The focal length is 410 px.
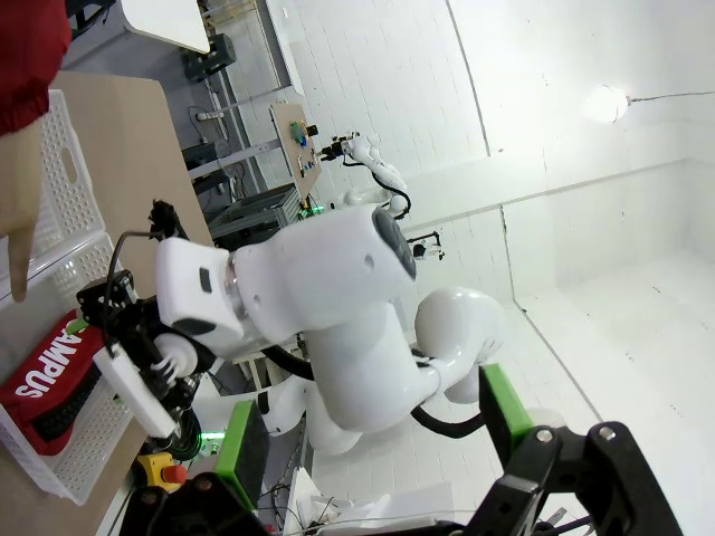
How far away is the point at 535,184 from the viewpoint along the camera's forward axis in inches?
151.09

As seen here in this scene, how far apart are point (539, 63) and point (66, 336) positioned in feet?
13.623

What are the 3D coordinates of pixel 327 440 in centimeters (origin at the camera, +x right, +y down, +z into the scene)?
(-6.1, 34.1, 78.5)

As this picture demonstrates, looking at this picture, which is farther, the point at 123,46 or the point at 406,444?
the point at 406,444

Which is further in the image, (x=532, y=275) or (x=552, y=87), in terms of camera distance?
(x=532, y=275)

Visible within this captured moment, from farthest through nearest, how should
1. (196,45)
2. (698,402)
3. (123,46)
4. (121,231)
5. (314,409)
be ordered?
(698,402), (123,46), (196,45), (314,409), (121,231)

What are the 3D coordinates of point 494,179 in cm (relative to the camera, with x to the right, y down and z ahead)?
(137.0, -95.1, 384.6)

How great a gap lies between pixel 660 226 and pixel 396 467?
13.299 feet

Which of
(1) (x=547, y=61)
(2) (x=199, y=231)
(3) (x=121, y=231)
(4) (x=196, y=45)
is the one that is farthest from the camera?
(1) (x=547, y=61)

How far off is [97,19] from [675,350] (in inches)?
189.47

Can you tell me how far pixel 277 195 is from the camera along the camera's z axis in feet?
9.186

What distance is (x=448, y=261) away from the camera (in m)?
4.251

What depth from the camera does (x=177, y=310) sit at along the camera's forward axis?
0.853 feet

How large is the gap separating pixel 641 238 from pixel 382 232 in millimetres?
4990

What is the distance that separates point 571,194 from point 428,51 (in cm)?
207.9

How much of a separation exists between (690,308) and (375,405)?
4329 millimetres

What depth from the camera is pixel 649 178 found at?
3.675m

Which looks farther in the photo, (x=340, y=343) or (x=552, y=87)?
(x=552, y=87)

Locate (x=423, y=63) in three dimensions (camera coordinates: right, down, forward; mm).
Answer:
(616, -1958, 3392)

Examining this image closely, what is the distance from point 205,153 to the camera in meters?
2.272

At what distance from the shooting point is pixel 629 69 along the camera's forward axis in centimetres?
317.4

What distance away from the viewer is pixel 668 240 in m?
3.961

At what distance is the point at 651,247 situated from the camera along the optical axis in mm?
4015
